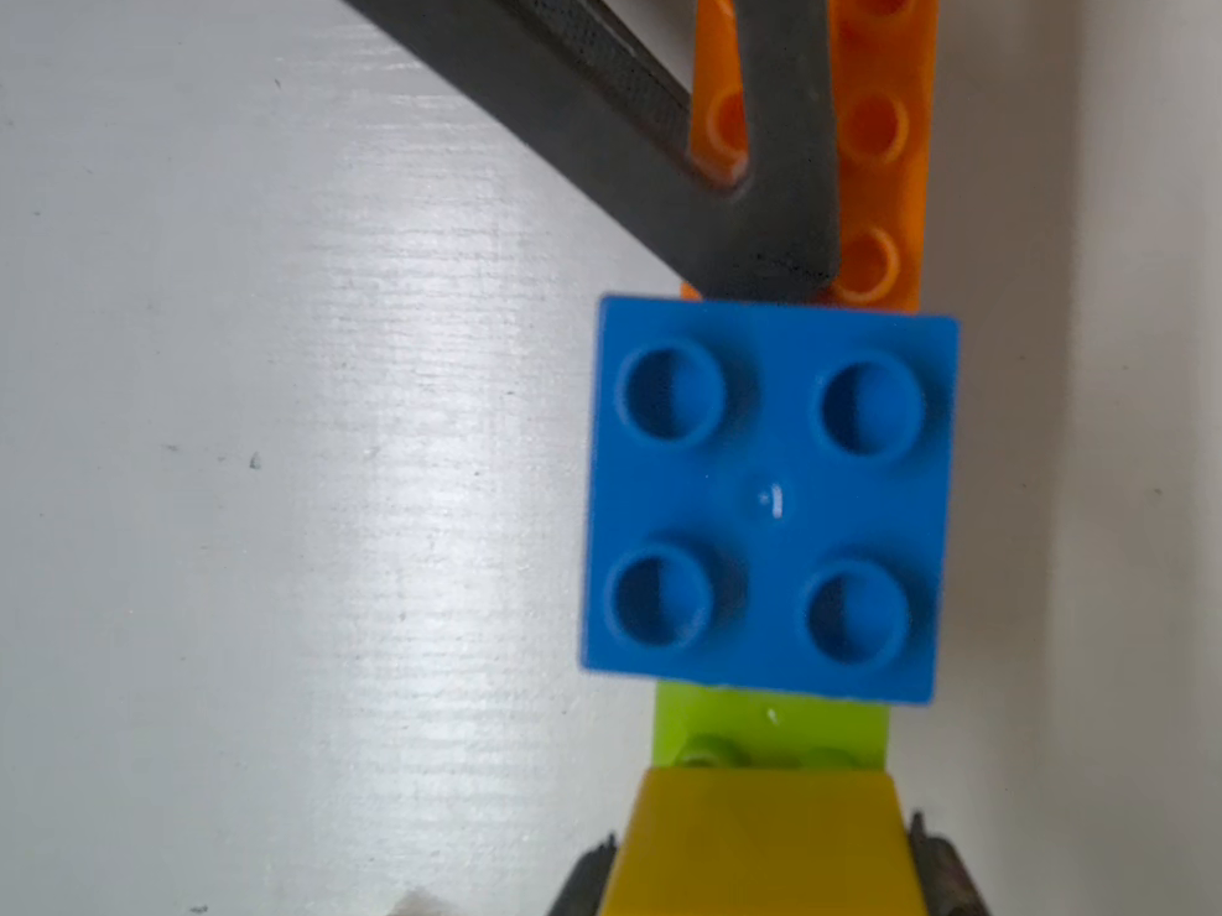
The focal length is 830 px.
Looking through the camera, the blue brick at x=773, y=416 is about 77 millimeters away.
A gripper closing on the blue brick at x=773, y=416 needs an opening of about 33 millimeters.
